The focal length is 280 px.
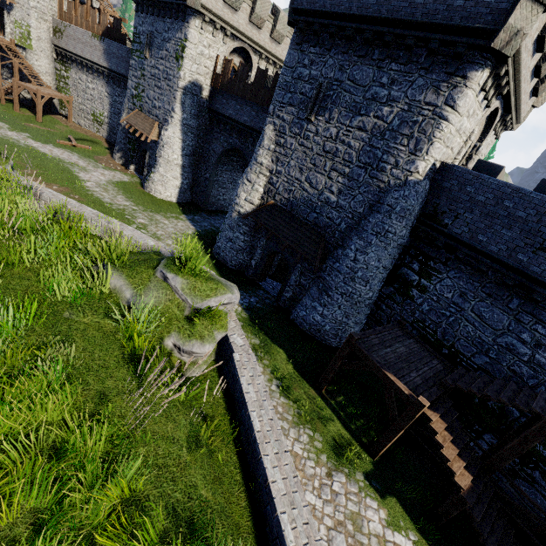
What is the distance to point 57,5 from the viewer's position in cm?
3242

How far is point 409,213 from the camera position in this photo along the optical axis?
487 inches

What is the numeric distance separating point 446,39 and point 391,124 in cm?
307

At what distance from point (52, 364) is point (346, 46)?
53.3 feet

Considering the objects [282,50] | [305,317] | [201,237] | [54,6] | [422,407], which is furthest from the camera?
[54,6]

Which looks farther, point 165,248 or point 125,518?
point 165,248

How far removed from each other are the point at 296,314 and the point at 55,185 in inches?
782

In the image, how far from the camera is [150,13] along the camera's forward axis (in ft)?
75.8

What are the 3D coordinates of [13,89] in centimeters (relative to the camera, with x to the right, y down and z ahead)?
(-2805, -1983, 3017)

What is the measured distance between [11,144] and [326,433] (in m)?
32.6

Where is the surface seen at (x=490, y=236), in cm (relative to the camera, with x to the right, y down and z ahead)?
(874, -145, 1129)

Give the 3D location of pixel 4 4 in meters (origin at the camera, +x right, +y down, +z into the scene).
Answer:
(-29.58, -29.55, 30.86)

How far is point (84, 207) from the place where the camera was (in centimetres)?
897

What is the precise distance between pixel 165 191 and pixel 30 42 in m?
26.7

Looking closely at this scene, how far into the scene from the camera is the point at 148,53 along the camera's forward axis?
24.3 meters

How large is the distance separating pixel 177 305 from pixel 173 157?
876 inches

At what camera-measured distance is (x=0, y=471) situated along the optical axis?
292cm

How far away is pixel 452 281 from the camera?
504 inches

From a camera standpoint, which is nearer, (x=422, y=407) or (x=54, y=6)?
(x=422, y=407)

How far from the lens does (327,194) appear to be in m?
14.7

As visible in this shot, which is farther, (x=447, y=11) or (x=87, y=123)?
(x=87, y=123)

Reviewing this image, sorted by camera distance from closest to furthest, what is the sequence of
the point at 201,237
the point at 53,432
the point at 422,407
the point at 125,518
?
the point at 125,518 → the point at 53,432 → the point at 422,407 → the point at 201,237

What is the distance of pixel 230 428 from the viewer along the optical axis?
4673mm
